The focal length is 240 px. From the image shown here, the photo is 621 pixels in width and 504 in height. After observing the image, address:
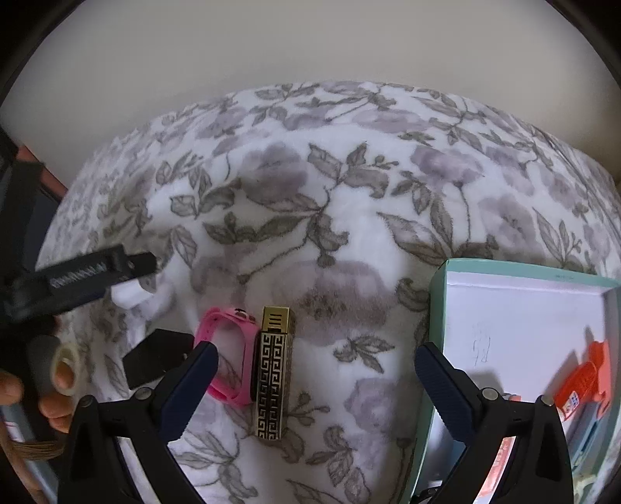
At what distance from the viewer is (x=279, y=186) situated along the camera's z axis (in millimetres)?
188

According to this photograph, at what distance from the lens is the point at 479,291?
131mm

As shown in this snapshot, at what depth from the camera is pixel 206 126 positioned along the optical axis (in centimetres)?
25.7

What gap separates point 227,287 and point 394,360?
0.12m

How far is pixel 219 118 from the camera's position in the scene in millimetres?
257

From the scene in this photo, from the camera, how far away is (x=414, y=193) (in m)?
0.17

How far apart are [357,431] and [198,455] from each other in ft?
0.40

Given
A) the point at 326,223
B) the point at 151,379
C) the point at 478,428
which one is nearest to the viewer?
the point at 478,428

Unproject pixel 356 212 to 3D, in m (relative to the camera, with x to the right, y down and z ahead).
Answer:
(0.030, -0.044, 0.168)

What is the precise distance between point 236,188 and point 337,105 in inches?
5.87

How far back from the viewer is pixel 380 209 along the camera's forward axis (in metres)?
0.17

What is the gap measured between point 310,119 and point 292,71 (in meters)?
0.13

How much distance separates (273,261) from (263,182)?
0.08 m

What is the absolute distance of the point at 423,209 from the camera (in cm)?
16.0

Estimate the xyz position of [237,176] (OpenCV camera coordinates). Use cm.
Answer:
(-7.2, -8.9, 20.0)

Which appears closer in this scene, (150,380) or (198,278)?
(150,380)

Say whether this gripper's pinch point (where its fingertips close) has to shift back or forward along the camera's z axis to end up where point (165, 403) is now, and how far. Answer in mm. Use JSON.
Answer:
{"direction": "back", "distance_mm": 72}

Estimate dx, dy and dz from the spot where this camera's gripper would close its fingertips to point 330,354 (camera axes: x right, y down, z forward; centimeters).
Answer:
(0.8, 1.3, 1.0)

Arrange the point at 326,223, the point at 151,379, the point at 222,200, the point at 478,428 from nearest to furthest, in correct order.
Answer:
the point at 478,428 < the point at 151,379 < the point at 326,223 < the point at 222,200

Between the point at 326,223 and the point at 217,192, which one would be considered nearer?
the point at 326,223

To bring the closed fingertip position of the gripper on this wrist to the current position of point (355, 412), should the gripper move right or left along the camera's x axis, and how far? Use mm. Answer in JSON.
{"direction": "right", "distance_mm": 23}

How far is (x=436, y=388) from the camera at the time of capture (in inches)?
3.17

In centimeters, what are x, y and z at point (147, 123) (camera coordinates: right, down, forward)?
(-35.6, -31.9, 33.7)

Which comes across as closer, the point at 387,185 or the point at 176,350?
the point at 176,350

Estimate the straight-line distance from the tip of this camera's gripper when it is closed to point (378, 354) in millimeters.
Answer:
39

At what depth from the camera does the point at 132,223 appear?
0.22 meters

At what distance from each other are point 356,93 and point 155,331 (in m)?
0.31
